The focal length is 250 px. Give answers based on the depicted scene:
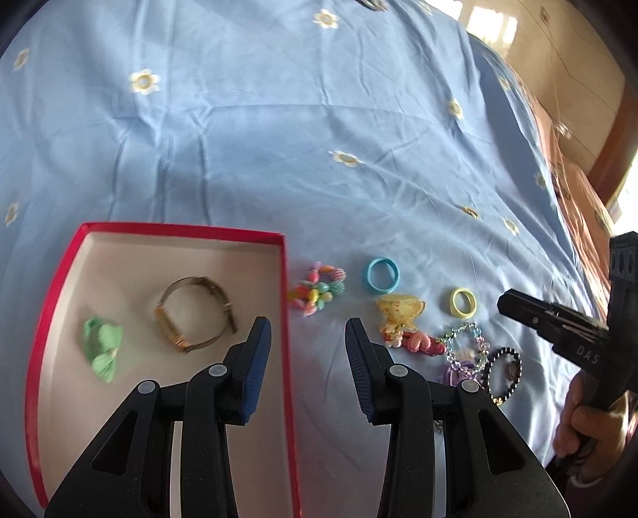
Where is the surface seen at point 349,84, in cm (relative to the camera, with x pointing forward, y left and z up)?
(34.3, -7.4, 31.0)

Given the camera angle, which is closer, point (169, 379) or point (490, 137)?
point (169, 379)

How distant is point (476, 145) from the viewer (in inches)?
16.49

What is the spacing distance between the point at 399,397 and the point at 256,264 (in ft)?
0.552

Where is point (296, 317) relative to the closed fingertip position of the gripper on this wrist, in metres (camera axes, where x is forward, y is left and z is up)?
(0.066, 0.008, -0.011)

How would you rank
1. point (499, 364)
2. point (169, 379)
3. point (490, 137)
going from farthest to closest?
1. point (490, 137)
2. point (499, 364)
3. point (169, 379)

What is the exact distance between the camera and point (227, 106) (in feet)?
0.983

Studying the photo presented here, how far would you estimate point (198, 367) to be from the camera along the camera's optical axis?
0.153m

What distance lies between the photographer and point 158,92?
23.8cm

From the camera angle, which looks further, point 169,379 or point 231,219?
point 231,219

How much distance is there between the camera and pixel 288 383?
5.61 inches

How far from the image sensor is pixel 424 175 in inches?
13.80

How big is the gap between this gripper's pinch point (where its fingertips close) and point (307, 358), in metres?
0.060

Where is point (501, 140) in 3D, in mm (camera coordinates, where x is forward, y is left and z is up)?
(436, -509, 320)

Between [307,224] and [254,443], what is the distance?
0.202 metres

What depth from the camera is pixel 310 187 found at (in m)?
0.276

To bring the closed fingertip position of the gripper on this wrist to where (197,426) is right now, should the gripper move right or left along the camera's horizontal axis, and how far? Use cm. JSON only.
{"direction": "left", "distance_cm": 3.0}

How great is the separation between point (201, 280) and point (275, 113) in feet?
0.927

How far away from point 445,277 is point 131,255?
322 mm

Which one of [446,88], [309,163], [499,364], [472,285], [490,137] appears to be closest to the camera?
[499,364]

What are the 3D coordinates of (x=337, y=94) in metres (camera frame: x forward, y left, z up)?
(0.344, -0.051, 0.284)

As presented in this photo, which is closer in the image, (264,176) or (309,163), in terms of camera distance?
(264,176)

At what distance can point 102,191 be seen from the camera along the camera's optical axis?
0.787ft

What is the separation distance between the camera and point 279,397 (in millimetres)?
152

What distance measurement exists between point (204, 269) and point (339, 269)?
0.120 metres

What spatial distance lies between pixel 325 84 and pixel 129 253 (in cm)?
38.0

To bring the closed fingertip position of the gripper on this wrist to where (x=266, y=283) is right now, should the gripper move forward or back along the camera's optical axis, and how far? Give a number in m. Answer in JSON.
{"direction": "forward", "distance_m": 0.073}
